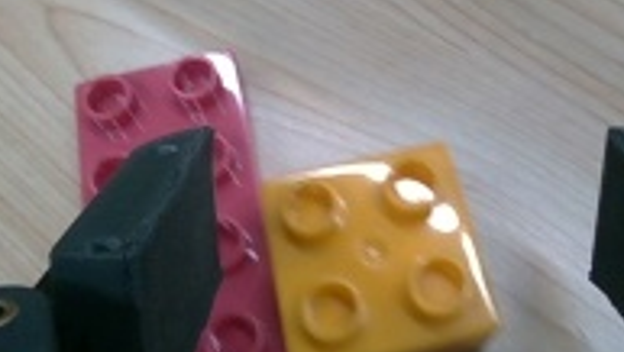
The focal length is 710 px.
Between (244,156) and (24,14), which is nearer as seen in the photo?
(244,156)

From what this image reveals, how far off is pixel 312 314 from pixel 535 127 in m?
0.058

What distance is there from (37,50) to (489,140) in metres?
0.097

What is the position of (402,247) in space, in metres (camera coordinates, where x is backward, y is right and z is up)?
(-0.115, 0.015, -0.011)

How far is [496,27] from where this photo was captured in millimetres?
144

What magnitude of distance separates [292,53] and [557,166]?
58 mm

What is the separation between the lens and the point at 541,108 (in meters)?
0.136

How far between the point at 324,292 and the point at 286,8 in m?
0.067

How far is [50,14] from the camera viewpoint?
0.513ft

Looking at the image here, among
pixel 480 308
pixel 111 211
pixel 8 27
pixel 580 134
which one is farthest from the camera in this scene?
pixel 8 27

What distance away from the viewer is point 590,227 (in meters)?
0.126

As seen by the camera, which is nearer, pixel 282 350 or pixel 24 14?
pixel 282 350

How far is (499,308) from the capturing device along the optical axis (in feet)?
0.401

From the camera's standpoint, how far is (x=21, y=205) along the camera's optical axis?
13.9 centimetres

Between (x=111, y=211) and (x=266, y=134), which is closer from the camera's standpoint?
(x=111, y=211)

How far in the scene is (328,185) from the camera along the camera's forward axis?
0.387 ft

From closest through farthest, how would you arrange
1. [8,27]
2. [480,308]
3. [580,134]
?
[480,308] < [580,134] < [8,27]

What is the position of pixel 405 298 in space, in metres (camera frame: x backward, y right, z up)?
(-0.112, 0.015, -0.019)

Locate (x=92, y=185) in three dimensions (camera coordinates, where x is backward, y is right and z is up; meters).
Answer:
(-0.125, -0.038, -0.002)

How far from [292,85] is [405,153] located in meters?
0.033

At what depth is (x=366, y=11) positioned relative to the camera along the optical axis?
0.148m

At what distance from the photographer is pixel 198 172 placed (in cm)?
8.9

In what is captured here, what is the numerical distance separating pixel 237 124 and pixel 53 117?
0.043 meters
